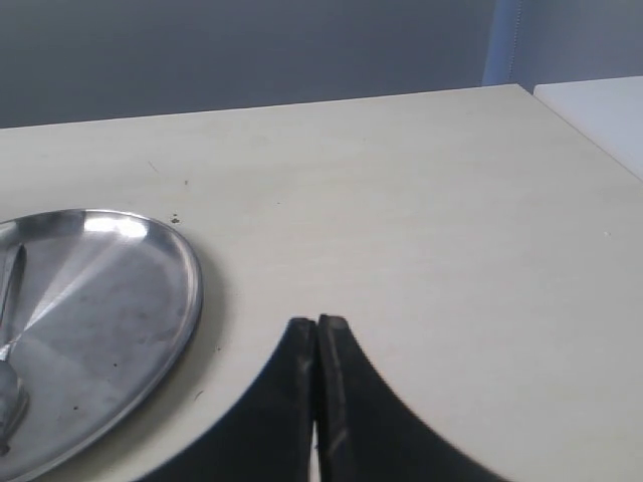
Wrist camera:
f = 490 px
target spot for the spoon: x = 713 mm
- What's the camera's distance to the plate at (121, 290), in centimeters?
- 37.7 cm
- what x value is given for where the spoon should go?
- the spoon's target x is 713 mm.
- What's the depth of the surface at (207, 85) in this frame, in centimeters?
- 83.6 cm
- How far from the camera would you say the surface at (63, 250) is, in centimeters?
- 41.4 cm
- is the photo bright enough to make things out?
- yes, it's well lit and the table is easy to see.
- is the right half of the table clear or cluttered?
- it's clear, with no objects sitting on it.
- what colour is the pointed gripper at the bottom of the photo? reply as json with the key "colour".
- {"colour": "black"}
